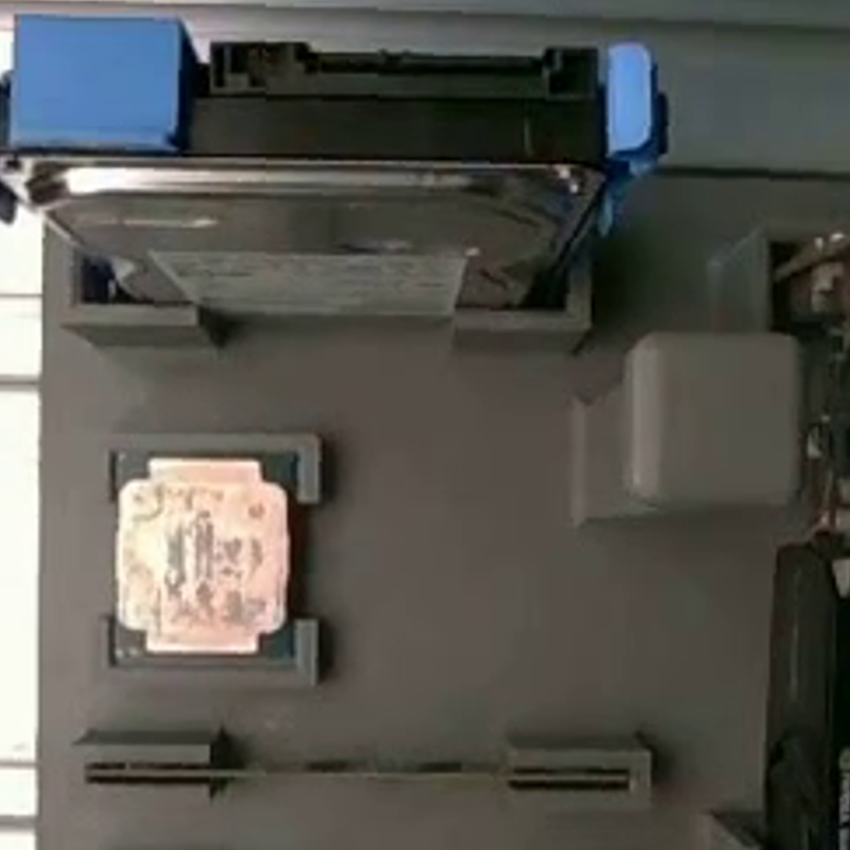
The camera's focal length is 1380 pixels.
Question: For a two-finger grasp, how wide is the processor chip? Report lengths in inches.
Answer: 1.7 inches

